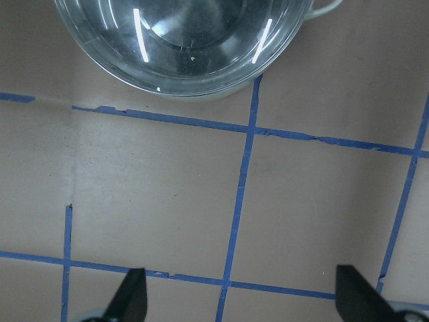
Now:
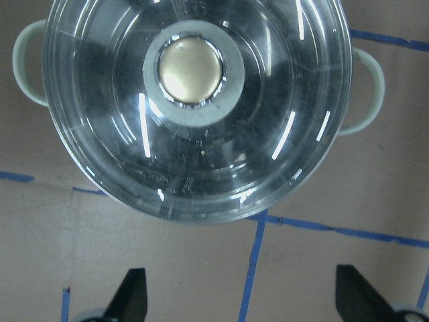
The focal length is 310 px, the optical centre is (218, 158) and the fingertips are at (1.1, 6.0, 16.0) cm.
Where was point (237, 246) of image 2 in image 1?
[228, 158]
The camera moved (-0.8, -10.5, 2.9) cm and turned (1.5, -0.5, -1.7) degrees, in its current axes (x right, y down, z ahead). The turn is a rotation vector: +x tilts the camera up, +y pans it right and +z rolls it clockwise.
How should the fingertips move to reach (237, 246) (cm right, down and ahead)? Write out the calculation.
Match in image 1: (228, 158)
Lens distortion: small
Without the rotation = (228, 158) rotated by (-1.5, 0.5, 1.7) degrees = (231, 166)
Disparity in y = 166 - 246 = -80 px
Pixels from centre = 166 - 158 = 8 px
Depth = (focal length · move down - pixels from centre · move ahead) / disparity = (310 · (-10.5) - 8 · 2.9) / (-80) = (-3255 - 23.2) / (-80) = -3278.2 / (-80) = 41.0 cm
Right of the camera = (x - centre x) · depth / focal length = (237 - 218) · 41.0 / 310 = 2.5 cm
Down from the camera = (y - centre y) · depth / focal length = (246 - 158) · 41.0 / 310 = 11.6 cm
From the fingertips = (right, down, depth) - fingertips = (2.5, 11.6, 41.0) - (1.1, 6.0, 16.0) = (1.4, 5.6, 25.0) cm
Would the fingertips close on that exact spot? no
